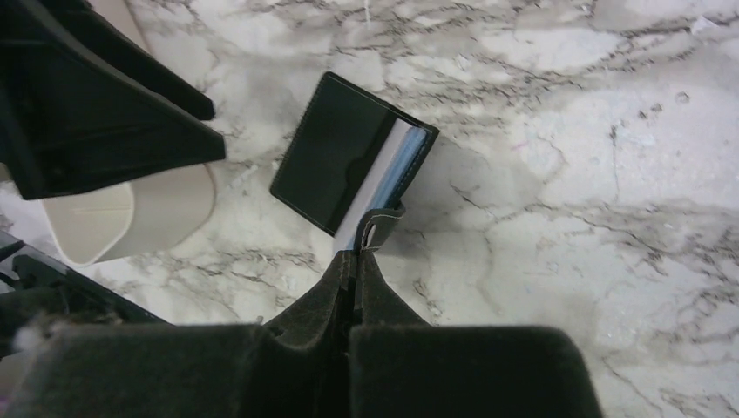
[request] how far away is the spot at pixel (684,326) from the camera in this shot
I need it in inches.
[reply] 8.0 inches
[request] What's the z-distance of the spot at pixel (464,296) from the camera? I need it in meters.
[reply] 0.250 meters
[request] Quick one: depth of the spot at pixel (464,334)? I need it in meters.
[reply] 0.033 meters
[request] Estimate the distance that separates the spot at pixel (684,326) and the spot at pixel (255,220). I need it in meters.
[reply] 0.294 meters
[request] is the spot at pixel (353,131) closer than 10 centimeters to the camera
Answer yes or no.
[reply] No
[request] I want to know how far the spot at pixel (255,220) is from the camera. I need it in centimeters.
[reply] 31.4 centimeters
